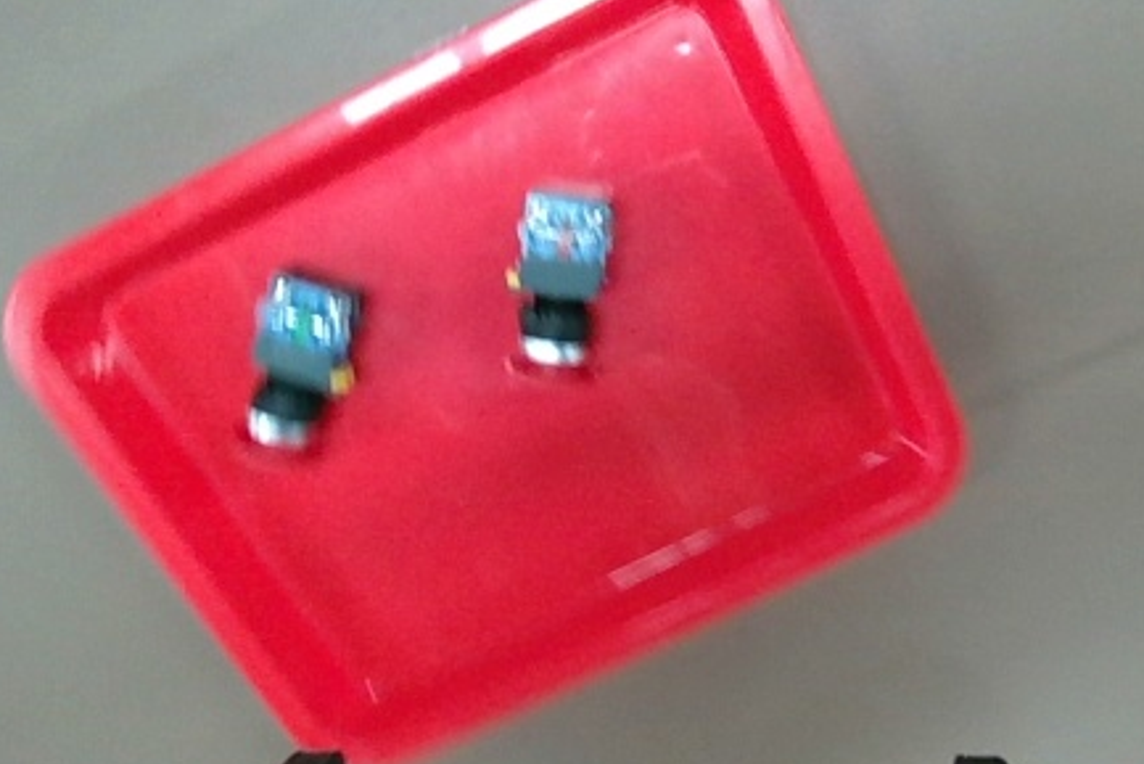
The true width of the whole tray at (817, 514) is 330mm.
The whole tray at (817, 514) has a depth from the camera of 459mm.
